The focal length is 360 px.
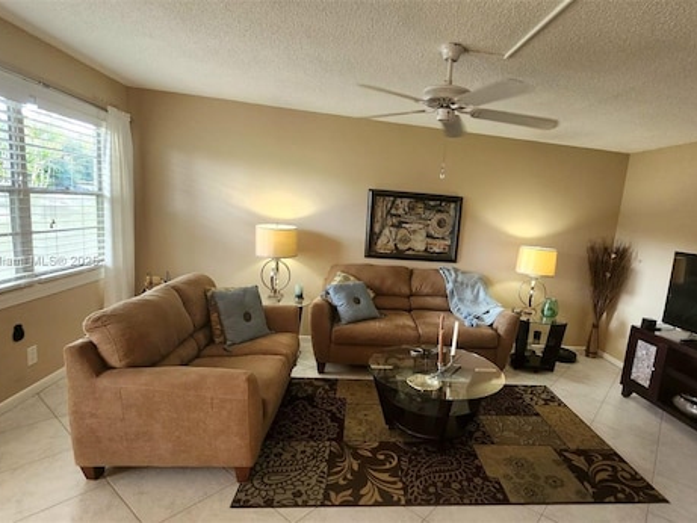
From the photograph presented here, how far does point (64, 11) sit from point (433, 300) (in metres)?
3.44

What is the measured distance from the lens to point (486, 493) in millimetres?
1889

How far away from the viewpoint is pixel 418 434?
7.45ft

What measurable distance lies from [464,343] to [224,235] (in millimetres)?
2660

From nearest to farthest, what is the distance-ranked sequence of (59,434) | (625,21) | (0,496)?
(625,21)
(0,496)
(59,434)

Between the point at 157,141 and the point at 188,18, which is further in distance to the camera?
the point at 157,141

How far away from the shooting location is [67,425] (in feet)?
8.13

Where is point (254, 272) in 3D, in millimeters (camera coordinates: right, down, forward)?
(-972, 123, 3985)

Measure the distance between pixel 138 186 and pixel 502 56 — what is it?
3.49 m

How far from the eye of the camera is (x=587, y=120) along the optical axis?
2.82 metres

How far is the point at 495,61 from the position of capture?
201 cm

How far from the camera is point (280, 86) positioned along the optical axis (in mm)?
3013

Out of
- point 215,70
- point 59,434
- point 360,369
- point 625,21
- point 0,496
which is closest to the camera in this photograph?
point 625,21

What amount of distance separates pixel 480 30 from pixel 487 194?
7.93 ft

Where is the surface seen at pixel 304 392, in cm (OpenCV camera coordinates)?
(-33, 105, 292)

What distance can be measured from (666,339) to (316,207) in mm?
3386

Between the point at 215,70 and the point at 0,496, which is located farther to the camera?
the point at 215,70

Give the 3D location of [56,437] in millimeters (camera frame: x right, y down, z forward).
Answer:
(-1722, 1057, 2366)

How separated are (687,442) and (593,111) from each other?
2.59m

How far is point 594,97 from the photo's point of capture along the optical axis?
233cm

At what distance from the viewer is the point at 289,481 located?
1990 millimetres

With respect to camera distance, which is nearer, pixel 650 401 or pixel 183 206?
pixel 650 401

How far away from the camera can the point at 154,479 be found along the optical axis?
6.58 ft
